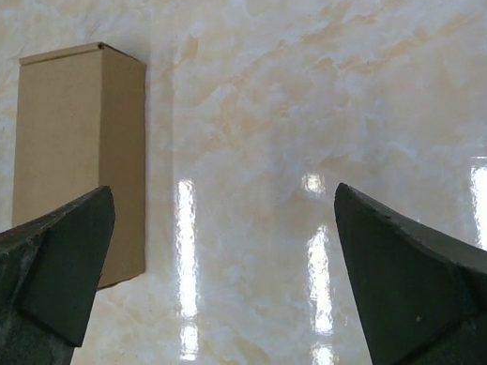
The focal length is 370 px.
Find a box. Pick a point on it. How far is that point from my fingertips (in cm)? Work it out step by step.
Where the fingertips would meet: at (225, 192), depth: about 14.9 cm
Box: at (81, 95), depth: about 27.9 cm
Forward = object depth - fingertip depth = 27.9 - 14.9 = 13.0 cm
Right of the fingertips: about -11.3 cm
Down from the fingertips: about -5.6 cm
Distance = sqrt(forward^2 + right^2 + down^2) = sqrt(13.0^2 + (-11.3)^2 + (-5.6)^2) = 18.1 cm
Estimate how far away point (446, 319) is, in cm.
7.4
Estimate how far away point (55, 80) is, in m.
0.291
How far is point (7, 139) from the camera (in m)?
0.384
